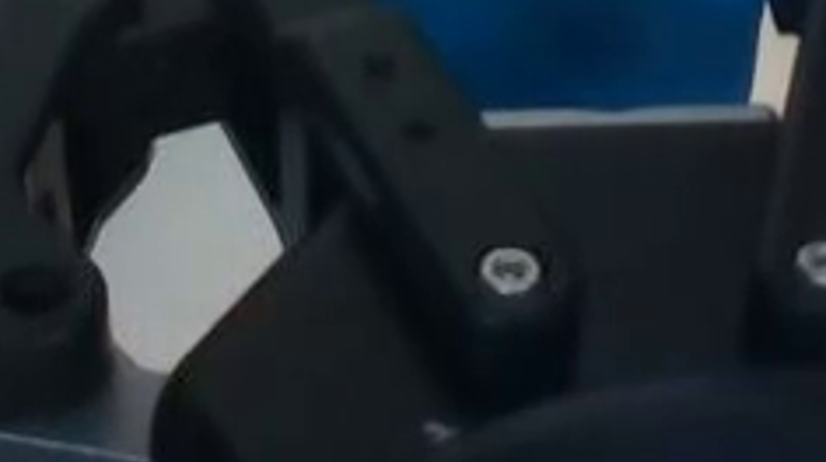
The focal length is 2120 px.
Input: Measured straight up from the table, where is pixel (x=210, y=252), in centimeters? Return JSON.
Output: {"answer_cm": 0.0}
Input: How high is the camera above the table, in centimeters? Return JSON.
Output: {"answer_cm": 32.7}
